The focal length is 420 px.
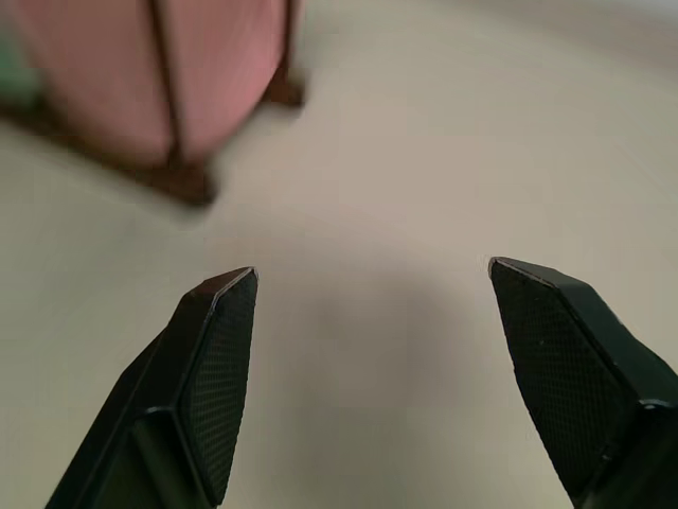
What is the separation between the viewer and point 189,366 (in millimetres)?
63

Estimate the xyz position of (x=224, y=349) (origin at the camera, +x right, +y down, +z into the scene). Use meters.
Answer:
(-0.019, 0.017, 0.074)

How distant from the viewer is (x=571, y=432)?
0.225ft

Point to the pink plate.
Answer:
[127, 65]

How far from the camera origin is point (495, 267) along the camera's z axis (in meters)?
0.102

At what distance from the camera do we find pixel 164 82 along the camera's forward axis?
0.157 meters

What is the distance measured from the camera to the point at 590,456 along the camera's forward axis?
0.211 ft

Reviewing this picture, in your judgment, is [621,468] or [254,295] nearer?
[621,468]

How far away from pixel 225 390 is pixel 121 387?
0.018 meters

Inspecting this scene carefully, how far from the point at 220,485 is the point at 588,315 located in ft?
0.223

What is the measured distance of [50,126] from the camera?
20.1cm

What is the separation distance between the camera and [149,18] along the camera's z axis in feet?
0.445

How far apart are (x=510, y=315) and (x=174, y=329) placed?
0.231 ft

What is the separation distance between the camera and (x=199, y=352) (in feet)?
0.213

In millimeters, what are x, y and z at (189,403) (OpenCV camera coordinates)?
(-21, 22, 61)

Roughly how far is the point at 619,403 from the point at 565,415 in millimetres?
13

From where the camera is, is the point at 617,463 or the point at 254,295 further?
the point at 254,295

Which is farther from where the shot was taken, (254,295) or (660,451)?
(254,295)
